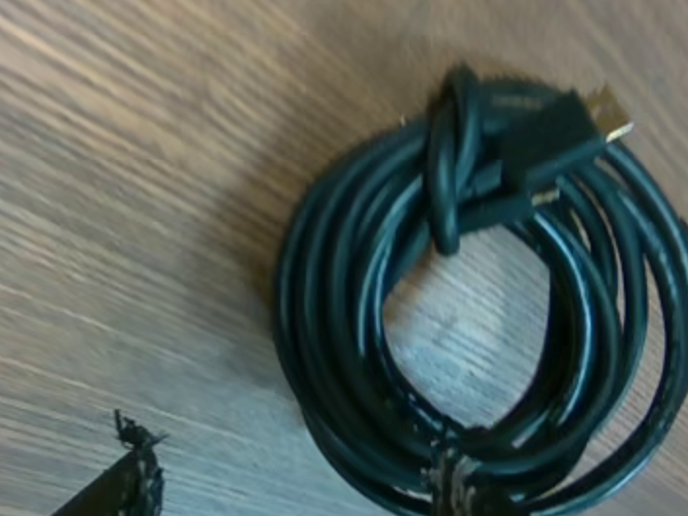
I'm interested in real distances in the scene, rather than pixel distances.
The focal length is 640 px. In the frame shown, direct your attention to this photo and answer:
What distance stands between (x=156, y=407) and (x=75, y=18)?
91 mm

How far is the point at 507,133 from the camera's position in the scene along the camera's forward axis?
5.64 inches

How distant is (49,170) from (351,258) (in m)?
0.07

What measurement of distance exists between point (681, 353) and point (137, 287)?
5.14 inches

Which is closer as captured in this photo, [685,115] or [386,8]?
[386,8]

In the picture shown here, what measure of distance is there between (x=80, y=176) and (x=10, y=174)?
14mm

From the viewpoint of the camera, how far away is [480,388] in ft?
0.70

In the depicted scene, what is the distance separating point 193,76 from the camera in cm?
13.6

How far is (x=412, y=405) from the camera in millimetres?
156

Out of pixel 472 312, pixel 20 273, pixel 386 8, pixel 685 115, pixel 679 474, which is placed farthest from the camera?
pixel 679 474

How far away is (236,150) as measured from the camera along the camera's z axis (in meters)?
0.15

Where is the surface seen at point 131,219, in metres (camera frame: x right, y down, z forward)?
(-0.047, -0.009, 0.138)

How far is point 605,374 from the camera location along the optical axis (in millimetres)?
159

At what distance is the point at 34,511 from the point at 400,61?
143 millimetres

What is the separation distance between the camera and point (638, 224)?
161 mm

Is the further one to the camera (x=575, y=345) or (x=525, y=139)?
(x=575, y=345)

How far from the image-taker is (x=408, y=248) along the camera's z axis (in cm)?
14.9

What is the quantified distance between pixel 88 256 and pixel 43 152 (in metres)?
0.02

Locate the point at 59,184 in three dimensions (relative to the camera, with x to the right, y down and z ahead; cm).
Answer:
(-5.9, -1.5, 12.8)

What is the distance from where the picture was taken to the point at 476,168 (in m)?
0.14

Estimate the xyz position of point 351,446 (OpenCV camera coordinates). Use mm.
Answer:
(2, 44, 146)

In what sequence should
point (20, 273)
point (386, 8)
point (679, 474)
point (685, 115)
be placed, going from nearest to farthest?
point (20, 273) → point (386, 8) → point (685, 115) → point (679, 474)
